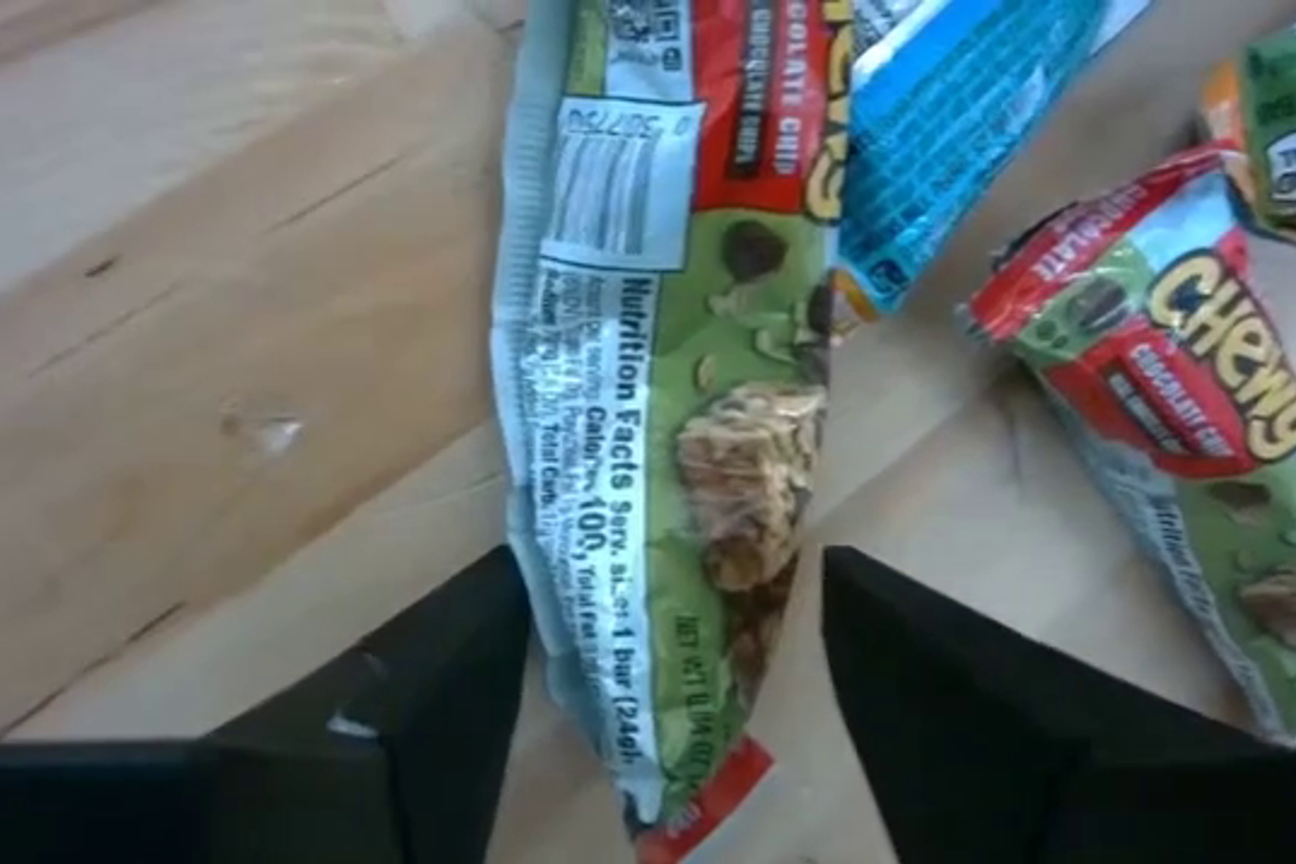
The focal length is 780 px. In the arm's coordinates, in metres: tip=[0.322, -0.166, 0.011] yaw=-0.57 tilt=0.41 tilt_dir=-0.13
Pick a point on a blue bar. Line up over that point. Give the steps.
Blue bar: at (949, 109)
Going straight down, the gripper lands at: (674, 578)
Gap right in the picture ~ 0.032 m
Gap up in the picture ~ 0.062 m
Picture right, in the arm's axes = (cos(yaw), sin(yaw)) = (cos(-0.57), sin(-0.57)) = (0.842, -0.540)
Picture up, in the arm's axes = (-sin(yaw), cos(yaw)) = (0.540, 0.842)
Move = gap right * picture right + gap up * picture up = 0.032 * (0.842, -0.540) + 0.062 * (0.540, 0.842) = (0.060, 0.035) m
Goal = tip + move = (0.322, -0.166) + (0.060, 0.035) = (0.382, -0.131) m
Distance to move = sqrt(0.060**2 + 0.035**2) = 0.069 m
Lined up already (within 0.02 m)? 0.069 >= 0.02, so no
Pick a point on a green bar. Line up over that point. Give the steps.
Green bar: at (669, 413)
Going straight down, the gripper lands at: (674, 578)
Gap right in the picture ~ -0.006 m
Gap up in the picture ~ 0.025 m
Picture right, in the arm's axes = (cos(yaw), sin(yaw)) = (cos(-0.57), sin(-0.57)) = (0.842, -0.540)
Picture up, in the arm's axes = (-sin(yaw), cos(yaw)) = (0.540, 0.842)
Move = gap right * picture right + gap up * picture up = -0.006 * (0.842, -0.540) + 0.025 * (0.540, 0.842) = (0.008, 0.024) m
Goal = tip + move = (0.322, -0.166) + (0.008, 0.024) = (0.330, -0.142) m
Distance to move = sqrt(0.008**2 + 0.024**2) = 0.025 m
Lined up already (within 0.02 m)? 0.025 >= 0.02, so no
